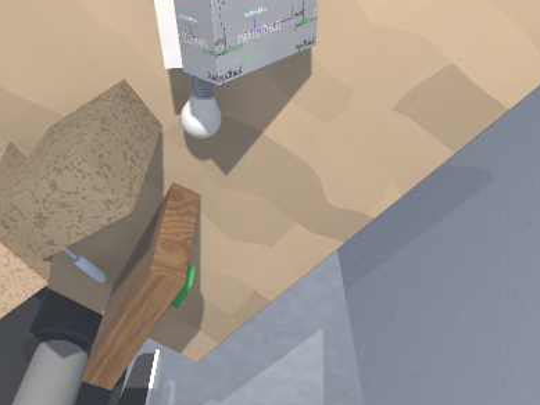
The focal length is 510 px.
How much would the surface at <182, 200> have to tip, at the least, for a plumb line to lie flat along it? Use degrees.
~0°.

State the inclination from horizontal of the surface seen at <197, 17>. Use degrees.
~45°.

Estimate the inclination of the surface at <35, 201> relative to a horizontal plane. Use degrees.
~0°.

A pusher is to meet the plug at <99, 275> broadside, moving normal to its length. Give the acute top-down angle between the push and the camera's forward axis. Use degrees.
~54°.

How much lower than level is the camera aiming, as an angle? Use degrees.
~54°.

